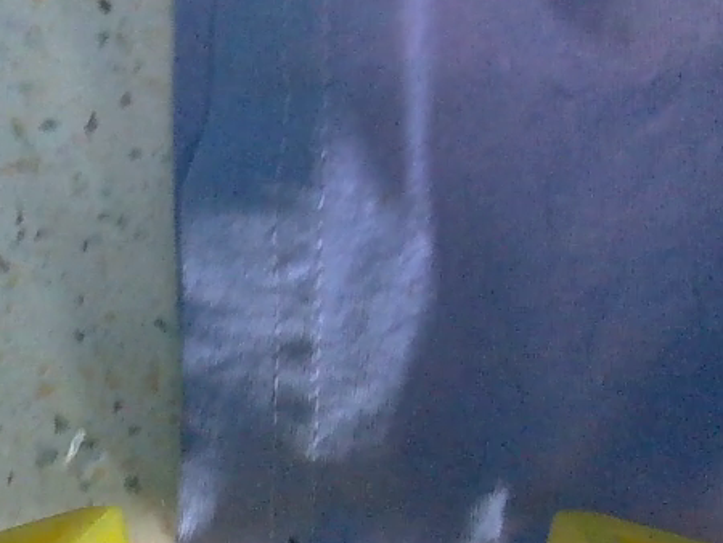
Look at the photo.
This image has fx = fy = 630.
* **lens-to-point at (410, 400) distance:** 0.10 meters
* **viewer distance to the point at (489, 7):** 0.10 meters
* **the point at (283, 383) depth:** 0.10 meters
* **direct distance the point at (489, 7)–the point at (320, 508):** 0.08 meters
* **estimated depth of the point at (346, 39):** 0.09 meters
* **camera range to the point at (577, 18):** 0.10 meters
